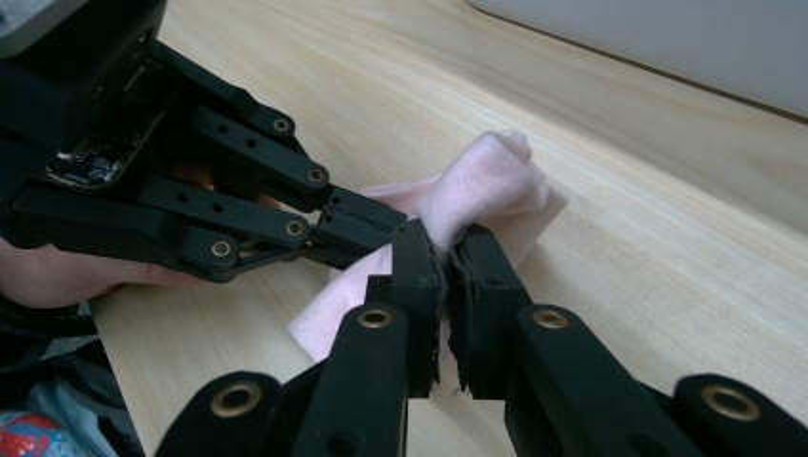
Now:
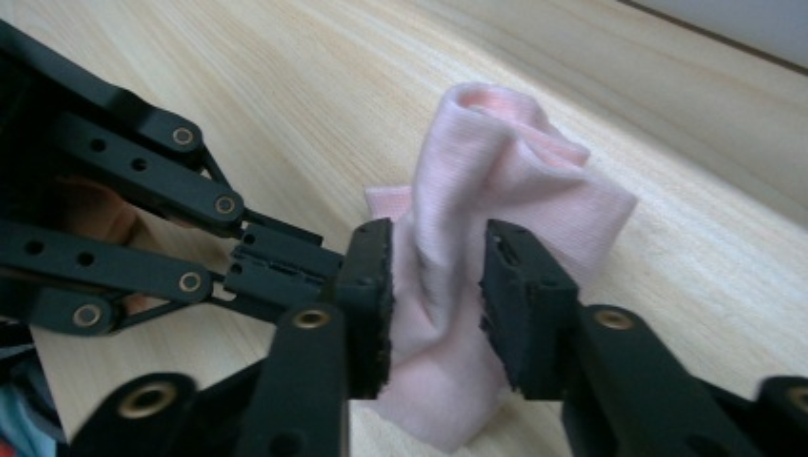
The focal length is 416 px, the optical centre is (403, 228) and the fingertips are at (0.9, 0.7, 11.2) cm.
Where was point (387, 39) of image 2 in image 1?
[392, 73]
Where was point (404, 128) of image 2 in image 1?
[406, 136]
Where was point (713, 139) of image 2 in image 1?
[635, 132]
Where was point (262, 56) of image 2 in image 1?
[290, 88]
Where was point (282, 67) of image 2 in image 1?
[308, 95]
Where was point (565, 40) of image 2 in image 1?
[526, 69]
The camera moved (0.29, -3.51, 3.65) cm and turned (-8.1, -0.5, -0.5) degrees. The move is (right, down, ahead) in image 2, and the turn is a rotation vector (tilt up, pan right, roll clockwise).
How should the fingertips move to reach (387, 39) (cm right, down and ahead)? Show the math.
Match in image 1: (392, 73)
Lens distortion: small
Without the rotation = (392, 73) rotated by (8.1, 0.5, 0.5) degrees = (397, 2)
Disparity in y = 2 - 39 = -37 px
Pixels from centre = 2 - 228 = -226 px
Depth = (focal length · move down - pixels from centre · move ahead) / disparity = (416 · (-3.51) - (-226) · 3.65) / (-37) = (-1460.16 - (-824.9)) / (-37) = -635.26 / (-37) = 17.2 cm
Right of the camera = (x - centre x) · depth / focal length = (387 - 403) · 17.2 / 416 = -0.7 cm
Down from the camera = (y - centre y) · depth / focal length = (39 - 228) · 17.2 / 416 = -7.8 cm
Offset = (right, down, depth) - fingertips = (-0.7, -7.8, 17.2) - (0.9, 0.7, 11.2) = (-1.6, -8.5, 6.0) cm
Between the fingers? no
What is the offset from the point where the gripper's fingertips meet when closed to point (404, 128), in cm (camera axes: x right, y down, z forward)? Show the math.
Match in image 1: (406, 136)
Lens distortion: small
Without the rotation = (406, 136) rotated by (8.1, 0.5, 0.5) degrees = (411, 72)
Disparity in y = 72 - 128 = -56 px
Pixels from centre = 72 - 228 = -156 px
Depth = (focal length · move down - pixels from centre · move ahead) / disparity = (416 · (-3.51) - (-156) · 3.65) / (-56) = (-1460.16 - (-569.4)) / (-56) = -890.76 / (-56) = 15.9 cm
Right of the camera = (x - centre x) · depth / focal length = (404 - 403) · 15.9 / 416 = 0.0 cm
Down from the camera = (y - centre y) · depth / focal length = (128 - 228) · 15.9 / 416 = -3.8 cm
Offset = (right, down, depth) - fingertips = (0.0, -3.8, 15.9) - (0.9, 0.7, 11.2) = (-0.9, -4.5, 4.7) cm
Between the fingers? no
